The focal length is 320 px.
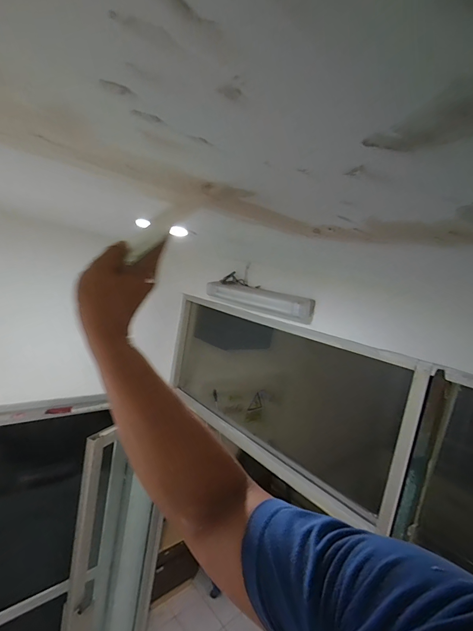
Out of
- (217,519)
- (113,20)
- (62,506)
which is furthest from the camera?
(62,506)

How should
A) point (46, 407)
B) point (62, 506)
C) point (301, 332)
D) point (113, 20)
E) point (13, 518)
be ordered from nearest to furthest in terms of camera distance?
point (113, 20), point (301, 332), point (46, 407), point (13, 518), point (62, 506)

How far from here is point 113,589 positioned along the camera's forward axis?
2.19 meters

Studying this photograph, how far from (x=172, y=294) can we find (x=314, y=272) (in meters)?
0.99

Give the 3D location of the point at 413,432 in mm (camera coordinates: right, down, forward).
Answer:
(557, 368, 1018)

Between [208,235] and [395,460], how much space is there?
48.37 inches

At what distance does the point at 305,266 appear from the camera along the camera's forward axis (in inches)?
48.34

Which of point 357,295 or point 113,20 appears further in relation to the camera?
point 357,295

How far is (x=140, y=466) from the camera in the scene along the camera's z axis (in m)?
0.34

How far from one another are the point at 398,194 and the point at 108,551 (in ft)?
8.83

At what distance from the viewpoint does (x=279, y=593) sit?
262 millimetres

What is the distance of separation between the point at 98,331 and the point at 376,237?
0.38m

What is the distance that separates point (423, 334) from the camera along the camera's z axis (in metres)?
0.97

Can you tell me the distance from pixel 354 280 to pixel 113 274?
868 millimetres

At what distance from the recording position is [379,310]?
1.07 metres

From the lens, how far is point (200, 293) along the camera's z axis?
1866mm

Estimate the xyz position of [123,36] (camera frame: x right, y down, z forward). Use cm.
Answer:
(-4.8, -11.9, 13.8)

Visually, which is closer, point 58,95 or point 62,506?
point 58,95

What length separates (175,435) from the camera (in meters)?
0.34

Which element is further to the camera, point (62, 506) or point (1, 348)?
point (62, 506)

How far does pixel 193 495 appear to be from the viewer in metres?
0.33

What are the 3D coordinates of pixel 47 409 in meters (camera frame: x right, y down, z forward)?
(-0.967, 0.481, 1.650)

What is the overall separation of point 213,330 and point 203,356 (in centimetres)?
29.6
